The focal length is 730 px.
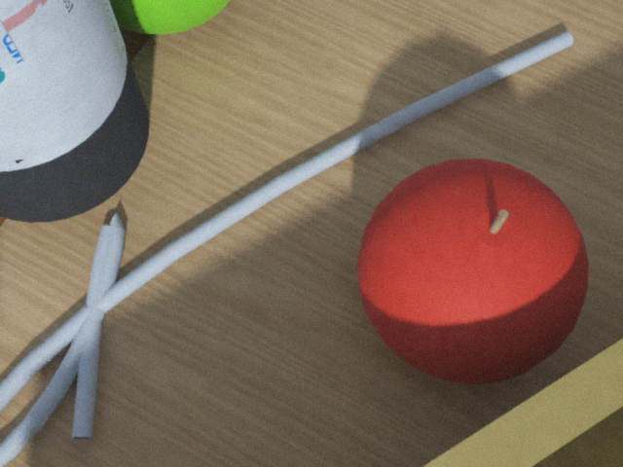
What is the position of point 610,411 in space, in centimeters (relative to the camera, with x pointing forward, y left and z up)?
(16.9, -6.9, -4.1)

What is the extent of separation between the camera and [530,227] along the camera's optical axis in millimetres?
200

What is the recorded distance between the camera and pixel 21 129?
0.700ft

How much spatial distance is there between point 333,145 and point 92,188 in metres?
0.090

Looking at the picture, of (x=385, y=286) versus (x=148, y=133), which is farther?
(x=148, y=133)

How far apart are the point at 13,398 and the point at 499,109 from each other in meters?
0.207

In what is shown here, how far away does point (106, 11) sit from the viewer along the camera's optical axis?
221mm

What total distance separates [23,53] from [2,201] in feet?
0.259

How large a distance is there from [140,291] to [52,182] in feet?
0.157

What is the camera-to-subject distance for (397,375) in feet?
0.811

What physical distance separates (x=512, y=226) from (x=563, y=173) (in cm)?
9.1

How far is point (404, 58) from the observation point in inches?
11.71

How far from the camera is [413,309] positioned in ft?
0.662

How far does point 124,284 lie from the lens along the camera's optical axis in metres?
0.252

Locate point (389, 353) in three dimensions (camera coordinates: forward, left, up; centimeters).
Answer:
(25.0, -2.7, -4.1)

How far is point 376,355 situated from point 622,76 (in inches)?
6.09

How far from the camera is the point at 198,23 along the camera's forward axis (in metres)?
0.282

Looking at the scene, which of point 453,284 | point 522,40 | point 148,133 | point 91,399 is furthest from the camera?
point 522,40

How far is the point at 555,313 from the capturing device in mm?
200

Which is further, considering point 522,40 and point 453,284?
point 522,40

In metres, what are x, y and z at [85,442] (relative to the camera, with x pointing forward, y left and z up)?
(0.237, 0.073, -0.068)

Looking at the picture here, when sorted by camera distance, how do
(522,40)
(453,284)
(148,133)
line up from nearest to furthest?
(453,284)
(148,133)
(522,40)

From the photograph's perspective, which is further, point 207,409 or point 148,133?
point 148,133
